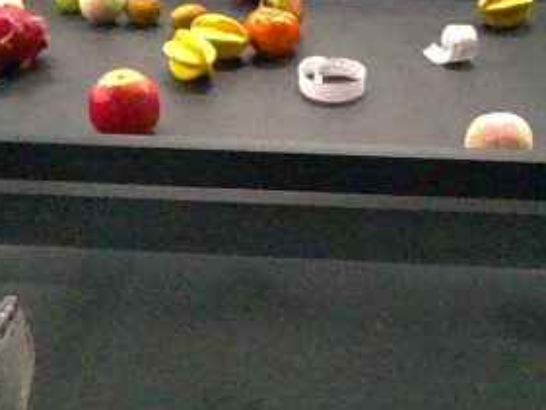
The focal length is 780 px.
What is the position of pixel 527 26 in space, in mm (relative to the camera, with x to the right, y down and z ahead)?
(460, -324, 1378)

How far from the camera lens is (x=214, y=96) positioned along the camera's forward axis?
1.153 metres

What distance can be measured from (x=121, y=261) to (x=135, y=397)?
0.190 metres

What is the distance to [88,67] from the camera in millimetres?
1239

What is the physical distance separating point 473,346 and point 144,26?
884 millimetres

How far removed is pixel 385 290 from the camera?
811mm

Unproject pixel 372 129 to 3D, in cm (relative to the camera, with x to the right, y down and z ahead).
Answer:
(13.9, -10.7, 108.1)

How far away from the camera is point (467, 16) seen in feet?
4.631

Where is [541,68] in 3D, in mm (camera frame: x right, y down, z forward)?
(433, -221, 1236)

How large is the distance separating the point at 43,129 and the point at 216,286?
415 mm

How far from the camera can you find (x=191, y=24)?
130.3 cm

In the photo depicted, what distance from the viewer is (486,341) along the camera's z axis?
2.467 feet

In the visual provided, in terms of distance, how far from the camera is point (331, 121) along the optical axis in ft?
3.596

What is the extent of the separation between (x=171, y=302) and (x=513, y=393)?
1.109 ft

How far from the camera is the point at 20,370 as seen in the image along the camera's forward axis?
0.316 feet

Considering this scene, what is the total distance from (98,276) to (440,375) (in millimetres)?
363

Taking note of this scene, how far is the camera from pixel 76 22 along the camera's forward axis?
138.9cm

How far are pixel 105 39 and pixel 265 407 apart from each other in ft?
2.738
